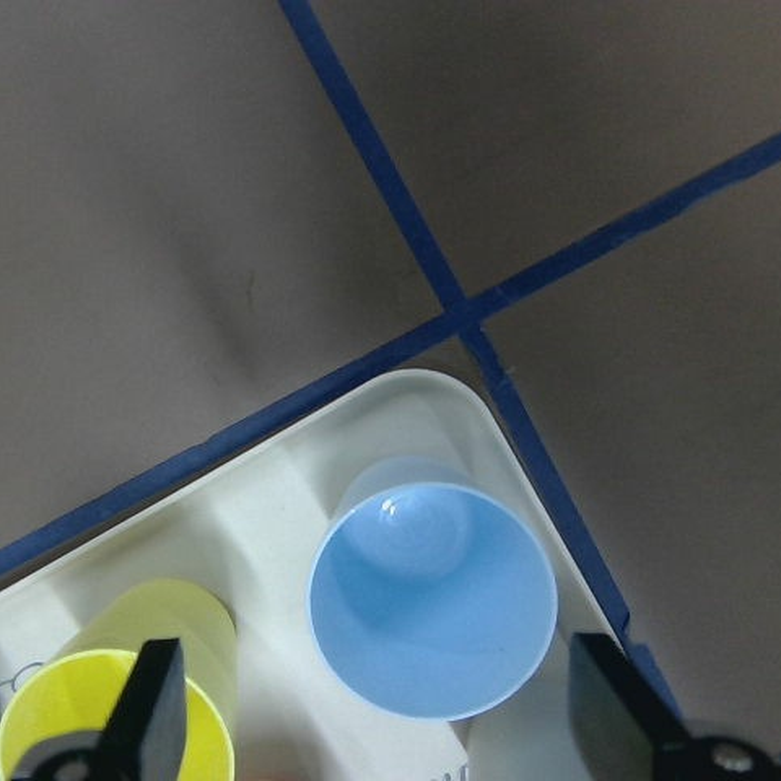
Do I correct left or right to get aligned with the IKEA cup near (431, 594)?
Right.

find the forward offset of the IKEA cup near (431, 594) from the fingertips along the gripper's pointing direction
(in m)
0.143 m.

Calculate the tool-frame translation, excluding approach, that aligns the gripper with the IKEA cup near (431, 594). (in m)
Right 0.034 m, down 0.041 m.

